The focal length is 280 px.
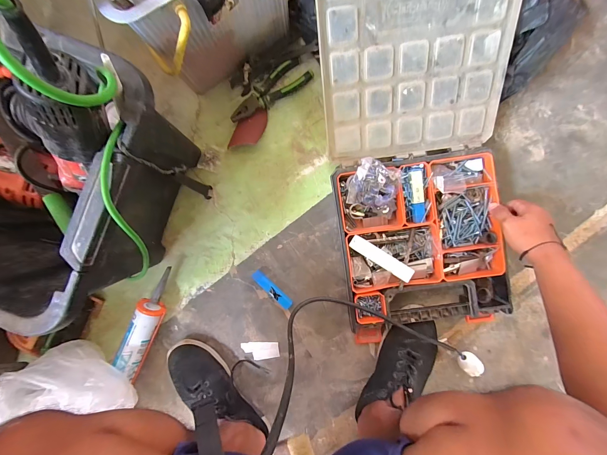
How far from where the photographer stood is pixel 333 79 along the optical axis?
0.440m

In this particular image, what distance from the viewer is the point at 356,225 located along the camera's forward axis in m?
0.531

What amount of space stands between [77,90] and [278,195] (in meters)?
0.346

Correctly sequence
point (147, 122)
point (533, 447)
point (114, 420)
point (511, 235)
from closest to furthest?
point (533, 447), point (114, 420), point (147, 122), point (511, 235)

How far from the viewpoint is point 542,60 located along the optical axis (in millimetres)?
451

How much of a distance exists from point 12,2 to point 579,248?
83.2 centimetres

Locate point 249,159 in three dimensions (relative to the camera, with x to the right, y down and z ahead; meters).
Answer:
(-0.107, -0.134, 0.551)

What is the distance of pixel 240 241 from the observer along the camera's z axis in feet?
1.828

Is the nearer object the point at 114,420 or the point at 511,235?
the point at 114,420

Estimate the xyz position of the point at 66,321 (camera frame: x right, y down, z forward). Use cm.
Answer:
(-26.5, 10.5, 31.0)

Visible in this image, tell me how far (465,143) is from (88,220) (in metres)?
0.582

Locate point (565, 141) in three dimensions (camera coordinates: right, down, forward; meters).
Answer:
(0.505, -0.165, 0.533)

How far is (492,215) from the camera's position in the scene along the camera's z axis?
489 mm

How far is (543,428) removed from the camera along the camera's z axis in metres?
0.189

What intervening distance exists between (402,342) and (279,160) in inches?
16.54

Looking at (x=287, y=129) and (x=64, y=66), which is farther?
(x=287, y=129)

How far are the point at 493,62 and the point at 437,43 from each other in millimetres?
101

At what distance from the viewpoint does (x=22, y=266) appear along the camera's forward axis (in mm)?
384

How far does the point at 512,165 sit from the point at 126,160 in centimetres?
64.2

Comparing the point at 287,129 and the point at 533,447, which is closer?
the point at 533,447

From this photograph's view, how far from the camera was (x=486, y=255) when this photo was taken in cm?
51.3

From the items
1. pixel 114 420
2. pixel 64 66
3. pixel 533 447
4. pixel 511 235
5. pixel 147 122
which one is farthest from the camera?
pixel 511 235

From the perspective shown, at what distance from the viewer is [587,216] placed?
540 millimetres
